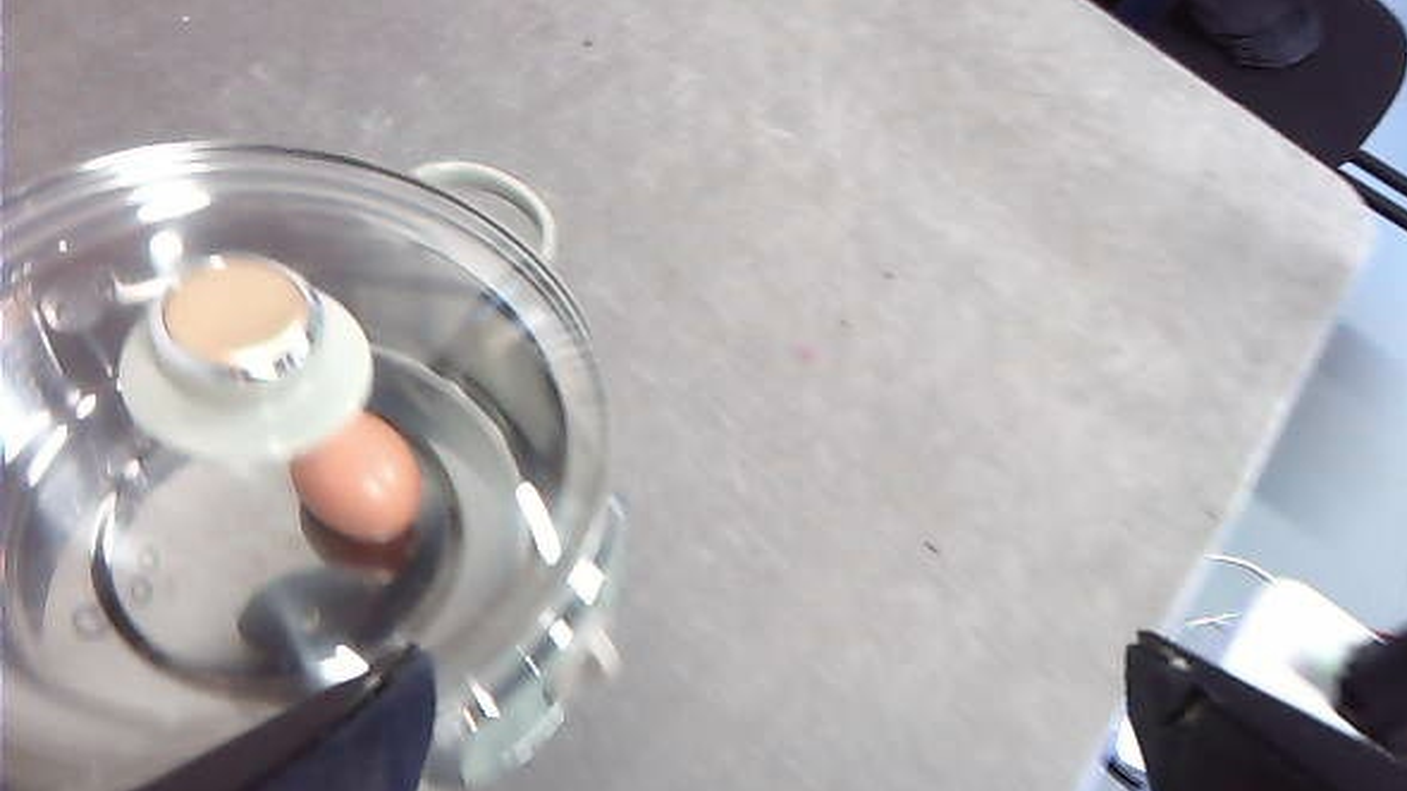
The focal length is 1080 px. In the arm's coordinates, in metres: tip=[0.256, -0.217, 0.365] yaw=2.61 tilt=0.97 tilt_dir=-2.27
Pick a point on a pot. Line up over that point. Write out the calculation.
Pot: at (517, 694)
Where the gripper would land: below the picture
Offset right in the picture ≈ -0.036 m
Offset up in the picture ≈ 0.088 m
Picture right, in the arm's axes = (cos(yaw), sin(yaw)) = (cos(2.61), sin(2.61)) = (-0.862, 0.507)
Picture up, in the arm's axes = (-sin(yaw), cos(yaw)) = (-0.507, -0.862)
Move = offset right × picture right + offset up × picture up = -0.036 × (-0.862, 0.507) + 0.088 × (-0.507, -0.862) = (-0.014, -0.094) m
Goal = tip + move = (0.256, -0.217) + (-0.014, -0.094) = (0.242, -0.311) m
Length of the move = √((-0.014)² + (-0.094)²) = 0.095 m
Already lined up (within 0.02 m)? 0.095 ≥ 0.02, so no
